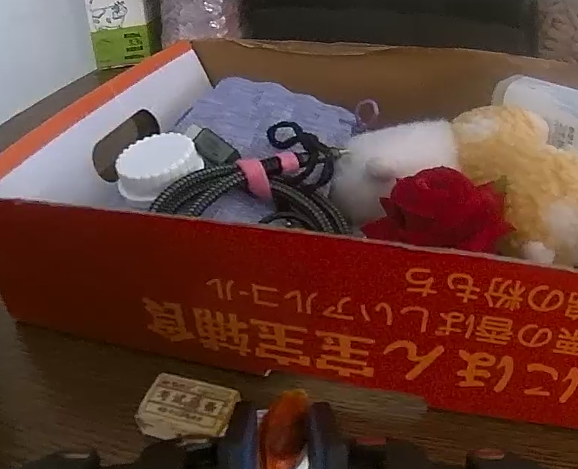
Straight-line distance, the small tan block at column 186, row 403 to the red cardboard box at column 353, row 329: 6.2 cm.
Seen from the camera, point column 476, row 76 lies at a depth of 32.6 cm.
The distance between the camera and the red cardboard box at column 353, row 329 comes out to 16.9 cm.
